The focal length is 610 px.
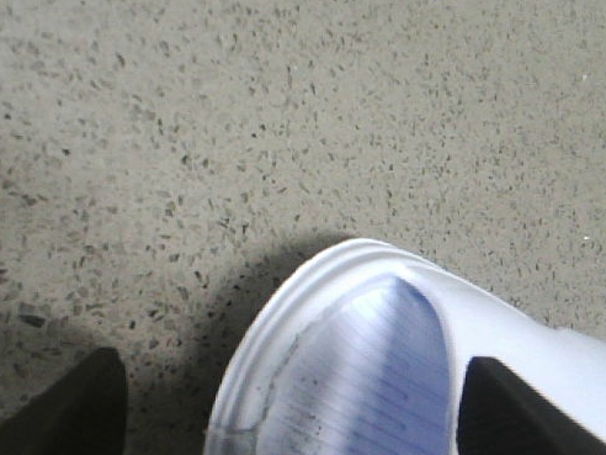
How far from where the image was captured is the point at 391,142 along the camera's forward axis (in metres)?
0.205

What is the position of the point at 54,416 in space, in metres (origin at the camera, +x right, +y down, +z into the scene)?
(-0.034, 0.026, 0.085)

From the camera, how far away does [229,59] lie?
16.9 centimetres

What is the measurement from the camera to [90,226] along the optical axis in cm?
13.9

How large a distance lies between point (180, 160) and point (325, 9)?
7.7 centimetres

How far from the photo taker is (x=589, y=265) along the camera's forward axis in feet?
0.891

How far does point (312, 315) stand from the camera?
145mm

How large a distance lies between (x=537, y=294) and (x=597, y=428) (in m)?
0.083

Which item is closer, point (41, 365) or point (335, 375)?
point (41, 365)

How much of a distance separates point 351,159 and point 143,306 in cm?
8.3

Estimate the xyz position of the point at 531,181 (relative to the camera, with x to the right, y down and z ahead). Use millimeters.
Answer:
(95, -19, 254)

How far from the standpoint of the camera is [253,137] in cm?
17.1

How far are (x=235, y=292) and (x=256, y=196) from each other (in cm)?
2.8

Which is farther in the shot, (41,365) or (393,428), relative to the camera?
(393,428)

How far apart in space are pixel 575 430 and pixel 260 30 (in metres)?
0.135

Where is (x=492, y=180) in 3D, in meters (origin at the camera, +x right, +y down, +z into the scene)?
(0.074, -0.018, 0.237)

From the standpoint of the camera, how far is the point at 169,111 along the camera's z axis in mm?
156

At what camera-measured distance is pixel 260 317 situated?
136 mm

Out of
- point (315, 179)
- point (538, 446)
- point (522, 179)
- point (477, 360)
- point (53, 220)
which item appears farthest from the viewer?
point (522, 179)

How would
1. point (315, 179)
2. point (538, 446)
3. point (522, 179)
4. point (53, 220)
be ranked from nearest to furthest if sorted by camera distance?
point (538, 446), point (53, 220), point (315, 179), point (522, 179)

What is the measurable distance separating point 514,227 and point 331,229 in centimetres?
9.5

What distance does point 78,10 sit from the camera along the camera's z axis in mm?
145
